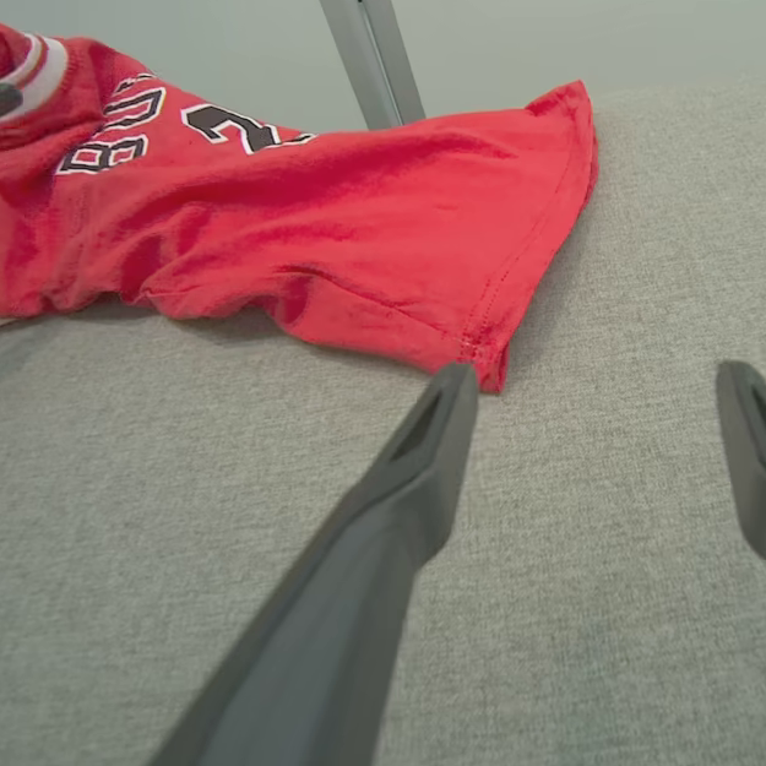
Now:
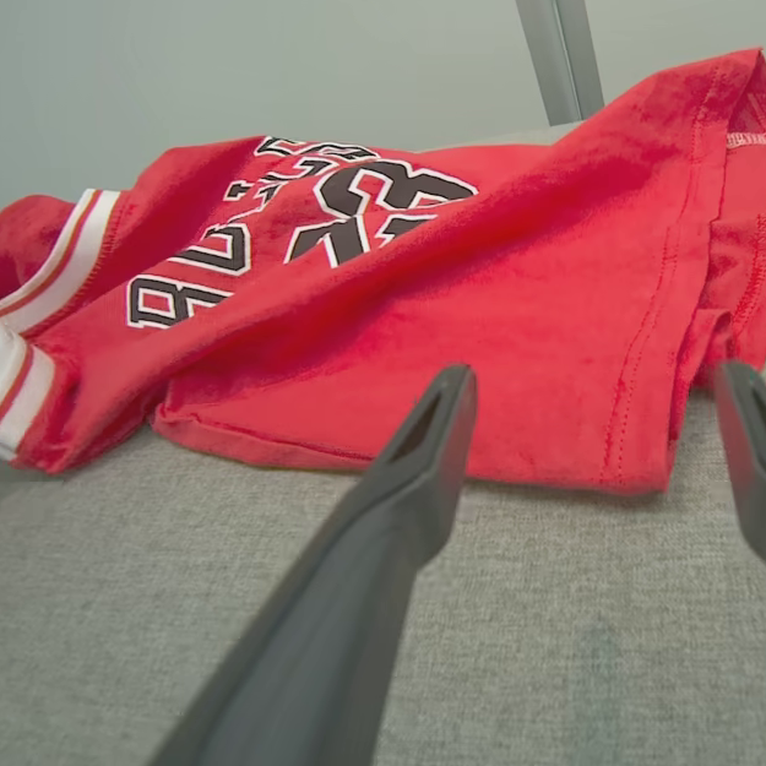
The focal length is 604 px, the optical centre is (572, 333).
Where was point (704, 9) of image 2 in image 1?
[512, 25]
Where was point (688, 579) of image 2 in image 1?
hidden
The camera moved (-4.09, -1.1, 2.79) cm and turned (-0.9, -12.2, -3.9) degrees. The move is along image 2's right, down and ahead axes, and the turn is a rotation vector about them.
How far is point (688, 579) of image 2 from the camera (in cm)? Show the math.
Same point in image 1: hidden, so can't triangulate
Depth ≈ 15.4 cm
